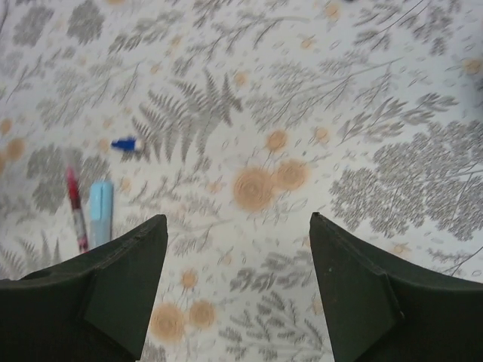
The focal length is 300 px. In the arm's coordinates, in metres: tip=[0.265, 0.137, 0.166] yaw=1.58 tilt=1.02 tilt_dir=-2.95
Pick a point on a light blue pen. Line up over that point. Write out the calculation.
Light blue pen: pixel (101, 190)
Going straight down, the gripper lands at: (282, 221)
Offset right in the picture ~ -0.203 m
Offset up in the picture ~ 0.034 m
Picture right, in the arm's axes = (cos(yaw), sin(yaw)) = (cos(1.58), sin(1.58)) = (-0.009, 1.000)
Picture up, in the arm's axes = (-sin(yaw), cos(yaw)) = (-1.000, -0.009)
Move = offset right * picture right + offset up * picture up = -0.203 * (-0.009, 1.000) + 0.034 * (-1.000, -0.009) = (-0.032, -0.203) m
Target = tip + move = (0.265, 0.137) + (-0.032, -0.203) = (0.233, -0.066) m
Length of the move = sqrt((-0.032)**2 + (-0.203)**2) = 0.206 m
Lined up before moving (within 0.02 m)? 0.206 >= 0.02, so no
